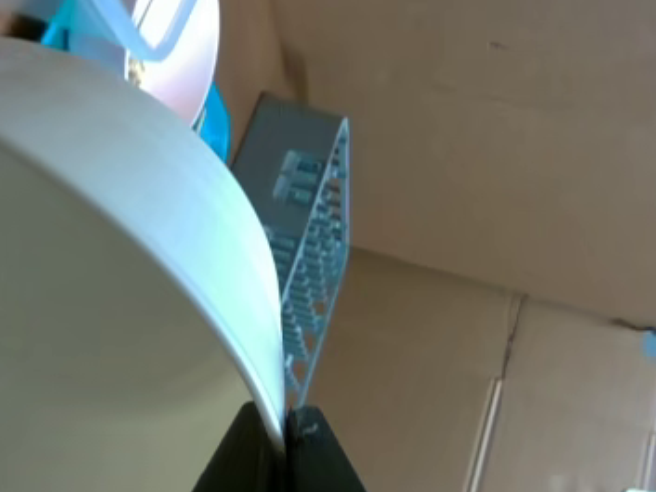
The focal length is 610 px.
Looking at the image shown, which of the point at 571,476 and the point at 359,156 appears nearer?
the point at 359,156

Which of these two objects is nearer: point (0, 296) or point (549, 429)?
point (0, 296)

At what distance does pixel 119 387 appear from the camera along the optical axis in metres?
0.13

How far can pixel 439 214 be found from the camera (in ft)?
3.48

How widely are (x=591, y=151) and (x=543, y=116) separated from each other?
9.0 centimetres

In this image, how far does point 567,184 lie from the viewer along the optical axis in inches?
33.16

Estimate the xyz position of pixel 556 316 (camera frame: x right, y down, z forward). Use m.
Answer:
(0.476, 0.146, 1.314)

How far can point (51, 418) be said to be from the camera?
135 mm

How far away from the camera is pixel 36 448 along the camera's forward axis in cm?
13.2

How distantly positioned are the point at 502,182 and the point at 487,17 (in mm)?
346

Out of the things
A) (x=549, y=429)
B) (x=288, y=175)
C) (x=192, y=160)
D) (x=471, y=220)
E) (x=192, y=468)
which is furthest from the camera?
(x=549, y=429)

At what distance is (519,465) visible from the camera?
1.24m

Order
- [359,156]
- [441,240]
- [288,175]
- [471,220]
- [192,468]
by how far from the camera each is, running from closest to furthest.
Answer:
[192,468] → [288,175] → [359,156] → [471,220] → [441,240]

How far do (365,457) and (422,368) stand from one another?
215 mm

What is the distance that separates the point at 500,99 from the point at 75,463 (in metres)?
0.67

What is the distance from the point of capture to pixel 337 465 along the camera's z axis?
0.07 m

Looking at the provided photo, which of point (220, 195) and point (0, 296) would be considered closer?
point (220, 195)

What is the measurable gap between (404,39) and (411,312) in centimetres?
76.6

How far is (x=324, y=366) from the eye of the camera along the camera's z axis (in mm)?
1291

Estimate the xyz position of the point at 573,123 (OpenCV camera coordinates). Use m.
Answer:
(0.281, -0.142, 0.712)

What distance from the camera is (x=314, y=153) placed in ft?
2.19

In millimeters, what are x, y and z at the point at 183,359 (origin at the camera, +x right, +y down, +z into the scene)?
(-31, 24, 127)

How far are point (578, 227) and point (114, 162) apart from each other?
3.183 ft
